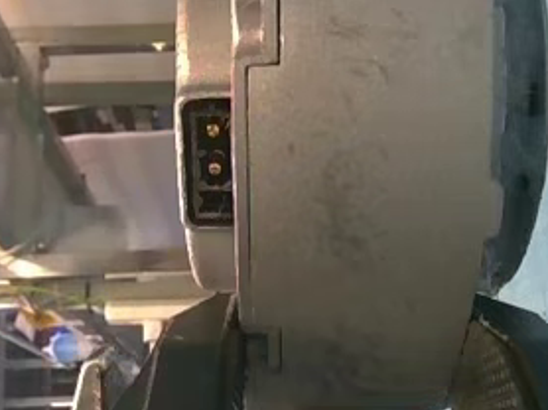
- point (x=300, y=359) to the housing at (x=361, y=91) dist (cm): 3
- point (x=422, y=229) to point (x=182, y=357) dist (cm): 3
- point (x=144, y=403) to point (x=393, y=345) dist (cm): 3
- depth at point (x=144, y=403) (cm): 7
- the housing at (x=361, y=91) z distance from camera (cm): 8
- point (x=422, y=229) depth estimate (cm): 8
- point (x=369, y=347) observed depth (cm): 9
